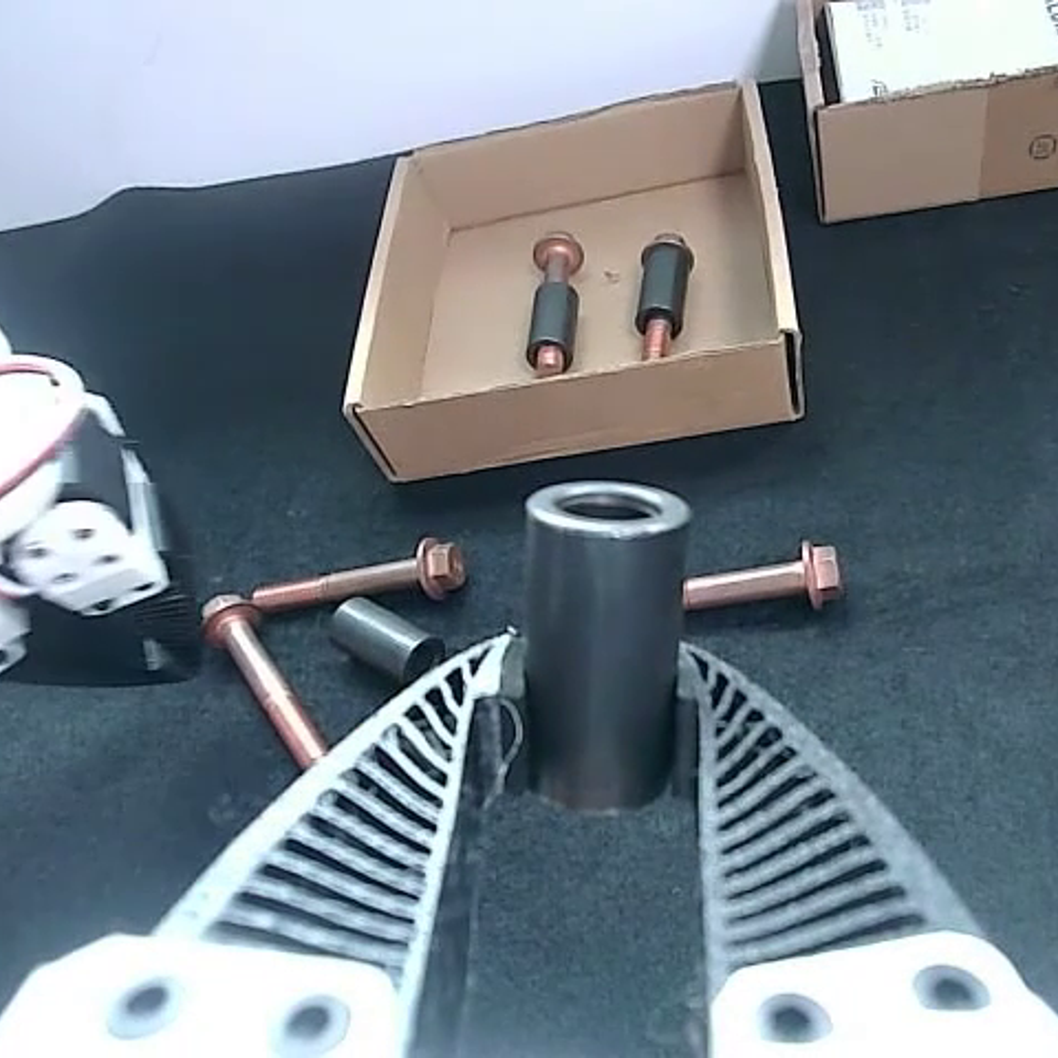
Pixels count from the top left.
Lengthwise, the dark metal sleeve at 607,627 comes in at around 1.7 in.
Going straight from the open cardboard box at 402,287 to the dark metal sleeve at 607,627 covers 12.1 in.
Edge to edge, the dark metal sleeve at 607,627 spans 0.7 in.
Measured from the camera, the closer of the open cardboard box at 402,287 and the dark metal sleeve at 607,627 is the dark metal sleeve.
